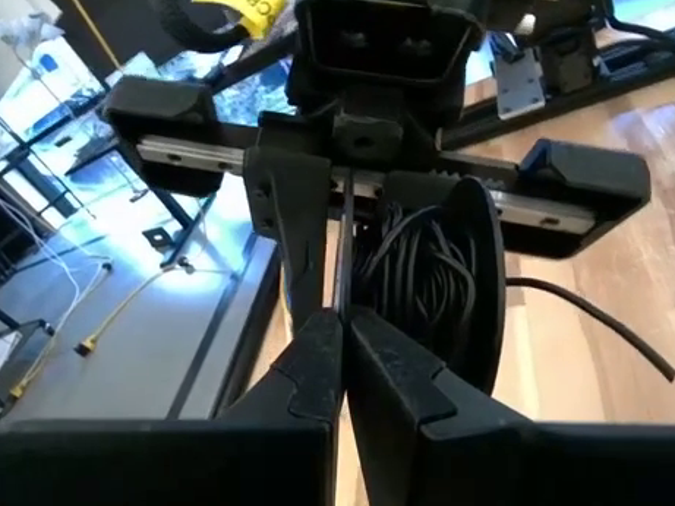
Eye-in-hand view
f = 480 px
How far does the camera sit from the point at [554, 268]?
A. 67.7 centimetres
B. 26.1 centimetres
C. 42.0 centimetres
C
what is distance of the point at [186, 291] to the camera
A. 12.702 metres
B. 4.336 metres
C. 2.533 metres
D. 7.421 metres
C
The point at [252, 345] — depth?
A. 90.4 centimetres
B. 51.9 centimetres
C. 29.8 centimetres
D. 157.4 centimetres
B
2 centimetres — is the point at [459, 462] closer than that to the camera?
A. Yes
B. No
B
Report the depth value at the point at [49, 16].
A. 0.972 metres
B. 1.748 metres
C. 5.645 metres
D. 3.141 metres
D
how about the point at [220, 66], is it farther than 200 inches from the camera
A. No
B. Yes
A
